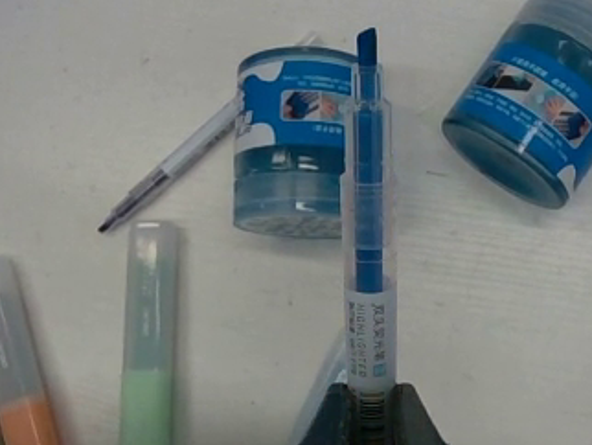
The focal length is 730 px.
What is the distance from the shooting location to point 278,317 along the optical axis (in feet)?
1.157

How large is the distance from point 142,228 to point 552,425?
0.714 feet

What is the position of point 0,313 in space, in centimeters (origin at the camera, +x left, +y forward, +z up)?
(14.4, 36.9, -4.5)

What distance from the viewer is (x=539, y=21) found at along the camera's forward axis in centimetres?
29.3

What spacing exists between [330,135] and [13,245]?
187 millimetres

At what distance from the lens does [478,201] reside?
341mm

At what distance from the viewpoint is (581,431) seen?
0.313m

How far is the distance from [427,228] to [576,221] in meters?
0.070

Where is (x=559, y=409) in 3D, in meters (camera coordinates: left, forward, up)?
(-0.122, 0.317, -0.086)

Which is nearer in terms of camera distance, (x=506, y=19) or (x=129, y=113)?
(x=506, y=19)

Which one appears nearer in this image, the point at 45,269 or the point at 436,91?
the point at 436,91

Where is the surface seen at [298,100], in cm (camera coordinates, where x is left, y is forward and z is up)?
(-0.2, 30.1, 4.9)

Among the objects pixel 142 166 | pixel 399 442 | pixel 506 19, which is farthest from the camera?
pixel 142 166

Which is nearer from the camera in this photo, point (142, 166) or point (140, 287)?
point (140, 287)

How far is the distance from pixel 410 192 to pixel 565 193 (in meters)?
0.080

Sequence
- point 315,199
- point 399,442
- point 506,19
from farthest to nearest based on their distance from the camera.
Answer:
point 506,19 → point 315,199 → point 399,442

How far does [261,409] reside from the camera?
0.347 metres

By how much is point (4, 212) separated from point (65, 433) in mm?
117

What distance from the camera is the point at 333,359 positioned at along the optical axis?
34.2cm

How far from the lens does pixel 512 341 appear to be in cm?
32.7

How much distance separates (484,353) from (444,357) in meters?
0.019

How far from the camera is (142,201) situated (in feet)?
1.226

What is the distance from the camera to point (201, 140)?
36.8 cm
